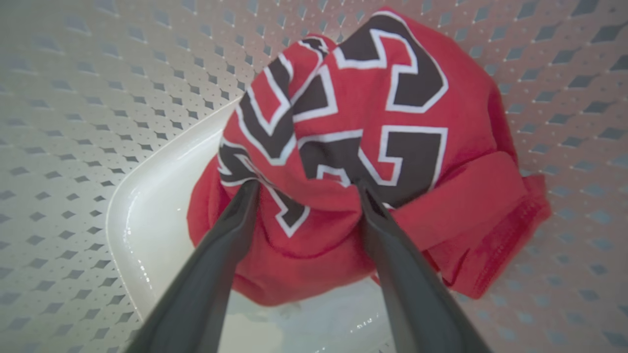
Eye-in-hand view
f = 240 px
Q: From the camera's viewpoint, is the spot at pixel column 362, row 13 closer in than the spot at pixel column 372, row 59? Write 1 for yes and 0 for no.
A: 0
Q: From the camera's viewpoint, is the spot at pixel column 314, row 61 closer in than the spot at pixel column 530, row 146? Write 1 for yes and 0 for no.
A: 1
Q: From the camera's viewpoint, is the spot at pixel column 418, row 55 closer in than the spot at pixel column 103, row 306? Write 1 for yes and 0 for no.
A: 1
